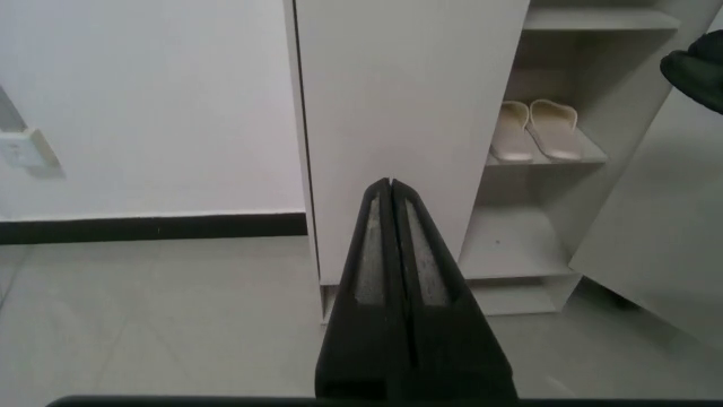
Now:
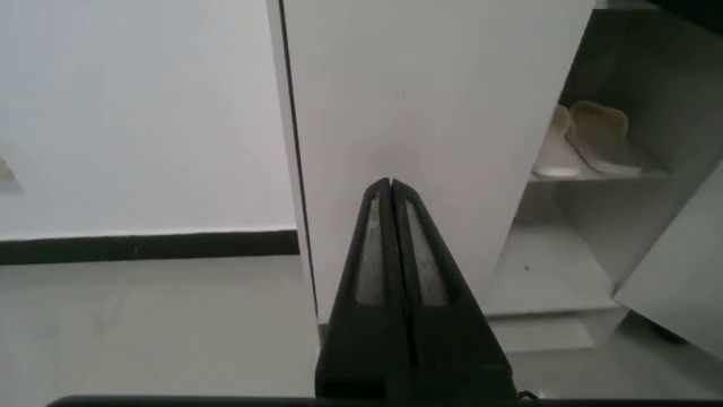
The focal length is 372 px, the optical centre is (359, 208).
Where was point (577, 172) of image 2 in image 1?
[531, 157]
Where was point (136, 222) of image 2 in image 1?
[160, 204]
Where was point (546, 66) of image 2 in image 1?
[492, 73]
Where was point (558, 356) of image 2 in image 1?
[525, 317]
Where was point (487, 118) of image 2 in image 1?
[451, 111]
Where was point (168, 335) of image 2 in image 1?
[190, 301]
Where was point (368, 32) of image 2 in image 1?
[362, 49]
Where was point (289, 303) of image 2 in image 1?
[294, 275]
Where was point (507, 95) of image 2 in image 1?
[465, 95]
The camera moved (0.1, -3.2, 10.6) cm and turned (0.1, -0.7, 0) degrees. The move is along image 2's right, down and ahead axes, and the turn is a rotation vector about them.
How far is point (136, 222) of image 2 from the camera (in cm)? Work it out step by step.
In image 1: (160, 204)
Lens distortion: small
Without the rotation = (160, 204) rotated by (-0.1, 0.7, 0) degrees = (166, 205)
Shift in x = 166 - 136 = 30 px
Pixels from centre = 166 - 359 = -193 px
Depth = (focal length · move right - pixels from centre · move ahead) / shift = (372 · 0.1 - (-193) · 10.6) / 30 = (37.2 - (-2045.8)) / 30 = 2083 / 30 = 69.4 cm
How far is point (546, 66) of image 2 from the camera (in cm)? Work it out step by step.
In image 1: (492, 73)
Lens distortion: small
Without the rotation = (492, 73) rotated by (-0.1, 0.7, 0) degrees = (497, 73)
Shift in x = 497 - 546 = -49 px
Pixels from centre = 497 - 359 = 138 px
Depth = (focal length · move right - pixels from centre · move ahead) / shift = (372 · 0.1 - 138 · 10.6) / (-49) = (37.2 - 1462.8) / (-49) = -1425.6 / (-49) = 29.1 cm
